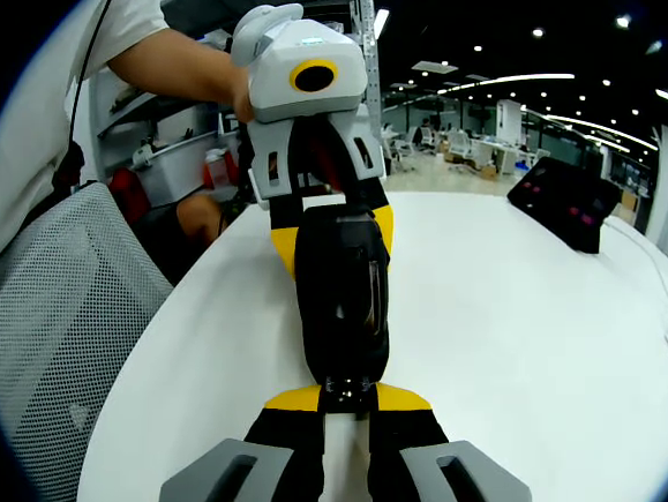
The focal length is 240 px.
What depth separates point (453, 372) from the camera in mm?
125

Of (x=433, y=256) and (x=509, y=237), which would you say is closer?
(x=433, y=256)

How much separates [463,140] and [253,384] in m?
4.651

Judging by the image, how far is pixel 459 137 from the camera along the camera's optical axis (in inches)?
142.73

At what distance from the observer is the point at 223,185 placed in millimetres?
1013

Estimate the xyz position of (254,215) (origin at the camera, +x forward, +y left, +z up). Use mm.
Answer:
(406, 138, 63)

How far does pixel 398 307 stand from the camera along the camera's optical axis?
0.597ft

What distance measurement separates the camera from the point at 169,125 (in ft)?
4.217

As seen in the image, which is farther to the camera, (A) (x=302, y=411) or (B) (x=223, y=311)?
(B) (x=223, y=311)

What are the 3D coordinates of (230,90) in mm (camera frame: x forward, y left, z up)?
(178, 99, 151)

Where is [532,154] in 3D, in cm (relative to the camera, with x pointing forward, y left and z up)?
(312.4, -359.1, 187.1)

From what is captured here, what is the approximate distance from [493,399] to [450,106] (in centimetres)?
602.9

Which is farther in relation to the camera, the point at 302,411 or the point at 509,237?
the point at 509,237

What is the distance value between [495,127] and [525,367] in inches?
238.05

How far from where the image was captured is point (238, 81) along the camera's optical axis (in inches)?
6.69

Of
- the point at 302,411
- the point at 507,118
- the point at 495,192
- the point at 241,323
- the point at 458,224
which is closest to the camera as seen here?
the point at 302,411

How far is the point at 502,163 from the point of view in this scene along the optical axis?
10.080 feet

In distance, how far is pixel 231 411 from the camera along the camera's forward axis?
11.3 cm

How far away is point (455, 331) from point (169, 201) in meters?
1.197

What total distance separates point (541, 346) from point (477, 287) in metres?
0.083

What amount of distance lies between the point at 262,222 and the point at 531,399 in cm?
39.1

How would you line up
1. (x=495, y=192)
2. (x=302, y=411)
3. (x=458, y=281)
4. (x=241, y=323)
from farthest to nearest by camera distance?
1. (x=495, y=192)
2. (x=458, y=281)
3. (x=241, y=323)
4. (x=302, y=411)

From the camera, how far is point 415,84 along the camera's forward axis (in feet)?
14.294
